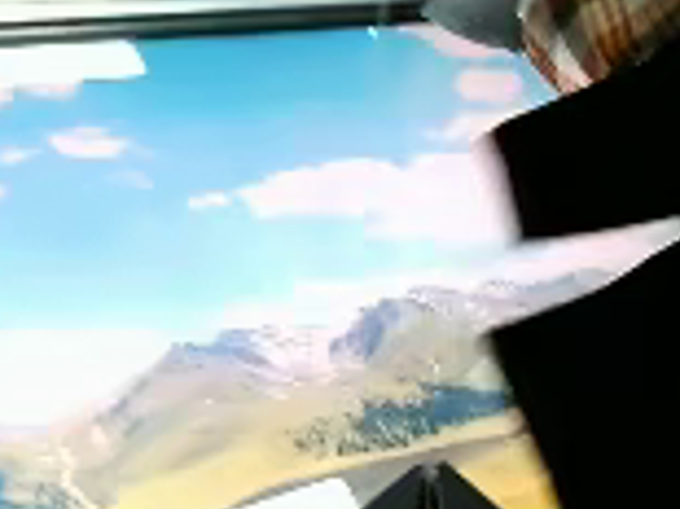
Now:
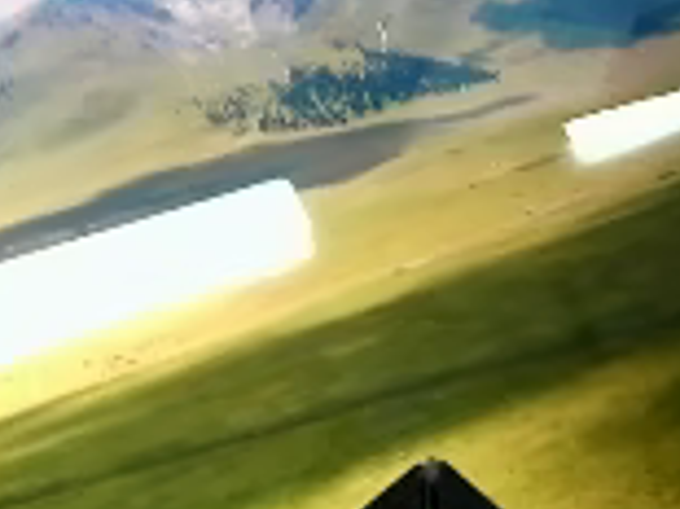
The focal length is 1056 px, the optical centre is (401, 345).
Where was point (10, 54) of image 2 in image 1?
[141, 397]
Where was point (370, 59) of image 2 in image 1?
[426, 390]
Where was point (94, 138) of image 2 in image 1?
[203, 463]
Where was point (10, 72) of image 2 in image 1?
[141, 412]
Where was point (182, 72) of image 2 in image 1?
[274, 407]
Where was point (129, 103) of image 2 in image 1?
[232, 434]
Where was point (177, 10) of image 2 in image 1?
[271, 356]
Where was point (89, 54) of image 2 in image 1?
[201, 396]
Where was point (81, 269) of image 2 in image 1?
out of view
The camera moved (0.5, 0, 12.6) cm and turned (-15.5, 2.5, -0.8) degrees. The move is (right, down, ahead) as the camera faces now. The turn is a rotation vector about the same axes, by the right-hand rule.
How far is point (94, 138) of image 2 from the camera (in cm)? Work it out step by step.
In image 1: (203, 463)
Lens distortion: small
Corrected for the turn = (203, 463) rotated by (15.5, -2.5, 0.8) degrees = (153, 172)
Parallax in x = 153 - 94 = 59 px
Pixels from centre = 153 - 401 = -248 px
Depth = (focal length * move right - pixels from centre * move ahead) / parallax = (1056 * 0.5 - (-248) * 12.6) / 59 = (528 - (-3124.8)) / 59 = 3652.8 / 59 = 61.9 cm
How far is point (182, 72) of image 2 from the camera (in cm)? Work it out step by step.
In image 1: (274, 407)
Lens distortion: small
Corrected for the turn = (274, 407) rotated by (15.5, -2.5, 0.8) degrees = (225, 115)
Parallax in x = 225 - 182 = 43 px
Pixels from centre = 225 - 401 = -176 px
Depth = (focal length * move right - pixels from centre * move ahead) / parallax = (1056 * 0.5 - (-176) * 12.6) / 43 = (528 - (-2217.6)) / 43 = 2745.6 / 43 = 63.9 cm
